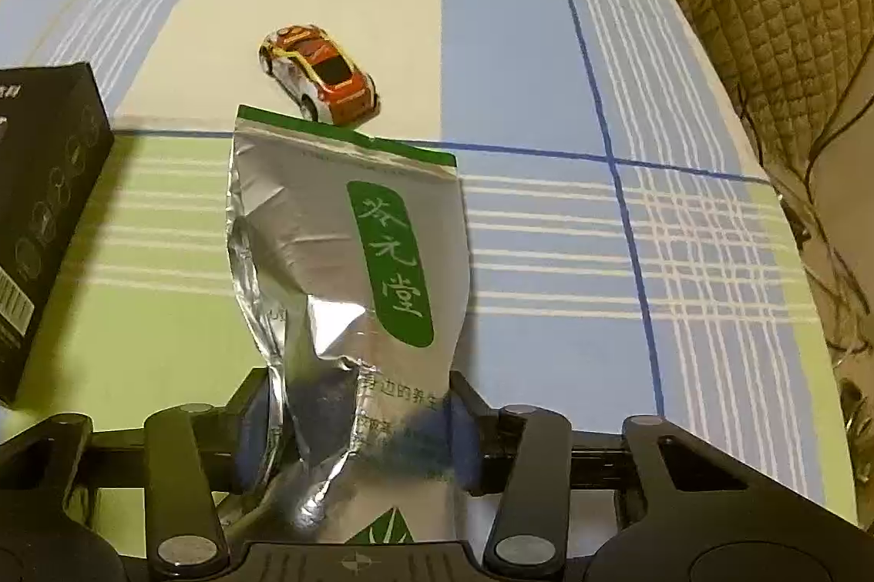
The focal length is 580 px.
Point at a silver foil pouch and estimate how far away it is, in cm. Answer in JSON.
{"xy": [346, 225], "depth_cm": 14.4}
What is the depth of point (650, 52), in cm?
27.4
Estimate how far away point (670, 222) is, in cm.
21.4
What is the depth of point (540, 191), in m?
0.222
